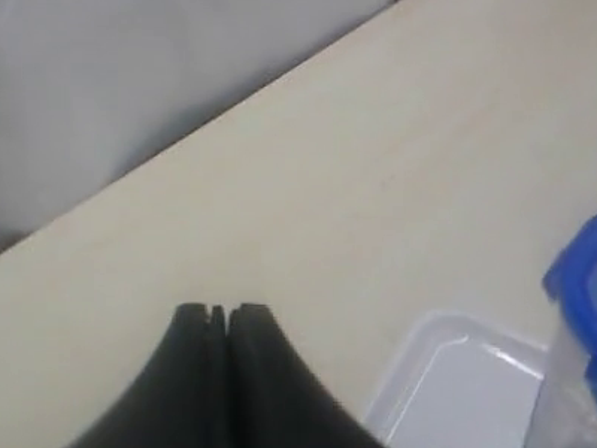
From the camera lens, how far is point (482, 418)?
43.0 cm

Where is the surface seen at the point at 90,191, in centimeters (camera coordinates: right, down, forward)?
(-15.9, -2.4, 54.9)

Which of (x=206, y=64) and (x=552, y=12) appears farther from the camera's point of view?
(x=552, y=12)

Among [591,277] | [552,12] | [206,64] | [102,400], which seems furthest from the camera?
[552,12]

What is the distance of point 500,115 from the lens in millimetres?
637

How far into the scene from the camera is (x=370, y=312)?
485mm

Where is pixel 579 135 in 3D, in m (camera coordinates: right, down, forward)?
(0.224, -0.072, 0.613)

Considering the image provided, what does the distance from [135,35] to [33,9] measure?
3.35 inches

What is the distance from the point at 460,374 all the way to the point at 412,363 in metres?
0.028

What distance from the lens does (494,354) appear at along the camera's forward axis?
462mm

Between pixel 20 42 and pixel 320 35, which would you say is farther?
pixel 320 35

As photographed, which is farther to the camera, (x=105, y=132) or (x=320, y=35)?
(x=320, y=35)

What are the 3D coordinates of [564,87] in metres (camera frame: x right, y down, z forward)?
(0.230, -0.119, 0.663)

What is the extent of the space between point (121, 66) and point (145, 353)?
0.203m

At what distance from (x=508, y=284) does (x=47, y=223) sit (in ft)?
1.072

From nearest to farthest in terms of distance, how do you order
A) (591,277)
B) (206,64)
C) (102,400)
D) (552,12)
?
(591,277)
(102,400)
(206,64)
(552,12)

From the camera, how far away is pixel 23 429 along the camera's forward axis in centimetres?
42.7

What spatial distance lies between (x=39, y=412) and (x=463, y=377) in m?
0.253

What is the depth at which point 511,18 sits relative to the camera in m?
0.756

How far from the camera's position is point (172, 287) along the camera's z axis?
1.656 feet

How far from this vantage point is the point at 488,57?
0.704 meters

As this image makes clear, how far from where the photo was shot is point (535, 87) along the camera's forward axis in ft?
2.184

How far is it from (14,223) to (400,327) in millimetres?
276
